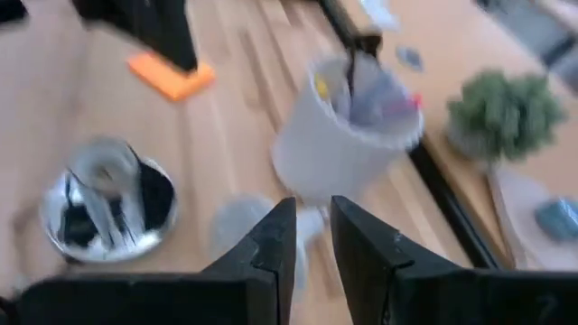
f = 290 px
Q: Tell the distance of the fingers tips to the round silvery lamp fitting at (109,204).
A: 18.7 cm
